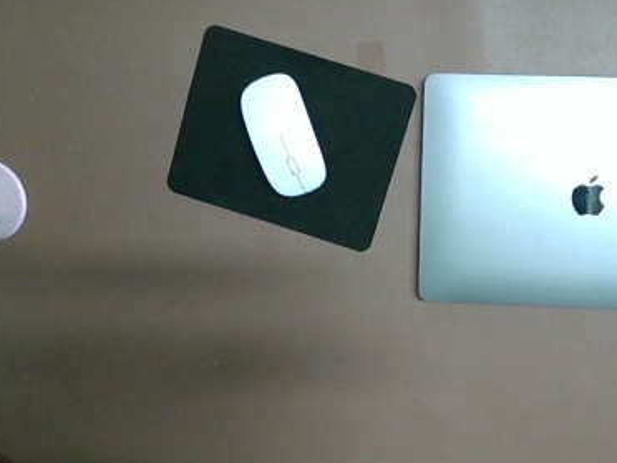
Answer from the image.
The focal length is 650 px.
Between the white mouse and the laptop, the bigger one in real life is the laptop.
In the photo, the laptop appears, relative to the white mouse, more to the right.
